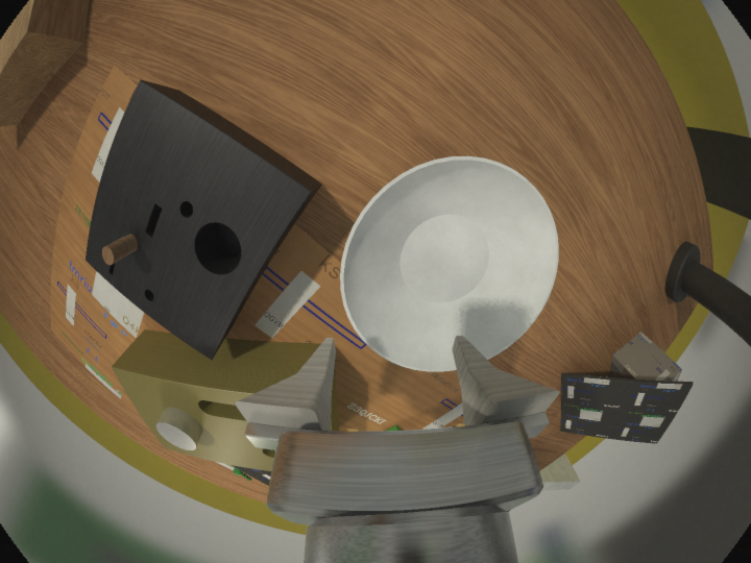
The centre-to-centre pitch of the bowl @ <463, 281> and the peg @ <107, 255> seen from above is 216 mm.
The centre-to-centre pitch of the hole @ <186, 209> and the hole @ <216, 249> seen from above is 30 mm.
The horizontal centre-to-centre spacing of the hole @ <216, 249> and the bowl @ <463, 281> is 146 mm.
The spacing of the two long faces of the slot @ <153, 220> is 7 mm.
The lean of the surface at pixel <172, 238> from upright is 90 degrees.
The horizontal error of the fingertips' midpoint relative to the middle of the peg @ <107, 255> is 173 mm.
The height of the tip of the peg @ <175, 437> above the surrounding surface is 18 mm.
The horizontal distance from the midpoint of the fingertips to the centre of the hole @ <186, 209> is 130 mm.
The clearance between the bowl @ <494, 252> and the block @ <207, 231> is 27 mm.
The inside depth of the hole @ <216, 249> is 34 mm.
